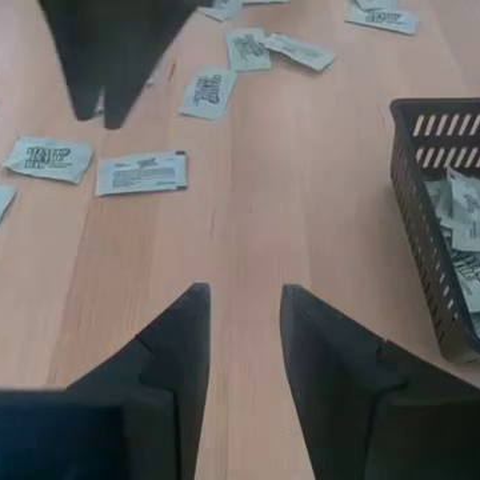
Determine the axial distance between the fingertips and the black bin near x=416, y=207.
13.1 cm
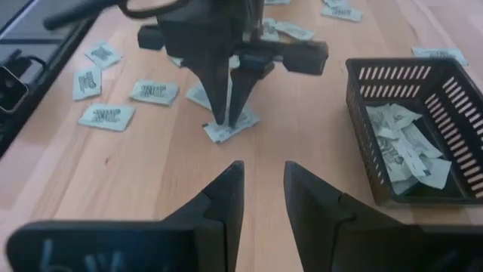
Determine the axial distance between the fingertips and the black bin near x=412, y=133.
14.0 cm
